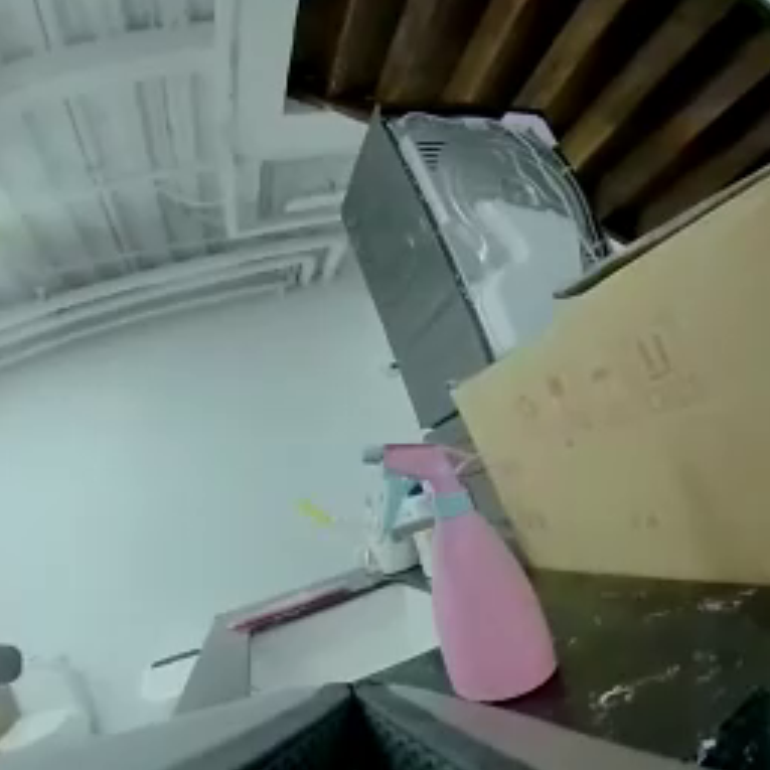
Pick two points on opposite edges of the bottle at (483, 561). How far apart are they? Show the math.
Actual span ≈ 6.3 cm
Endpoints: (430, 579), (514, 552)
Span in pixels = sqrt((514 - 430)^2 + (579 - 552)^2) = 88 px
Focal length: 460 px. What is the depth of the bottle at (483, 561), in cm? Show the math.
Distance from the camera = focal length * actual span / span in pixels = 460 * 6.3 / 88 = 32.9 cm
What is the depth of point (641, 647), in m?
0.29
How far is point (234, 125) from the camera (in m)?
1.68
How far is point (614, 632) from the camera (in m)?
0.33
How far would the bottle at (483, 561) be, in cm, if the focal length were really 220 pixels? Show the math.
Distance from the camera = focal length * actual span / span in pixels = 220 * 6.3 / 88 = 15.8 cm
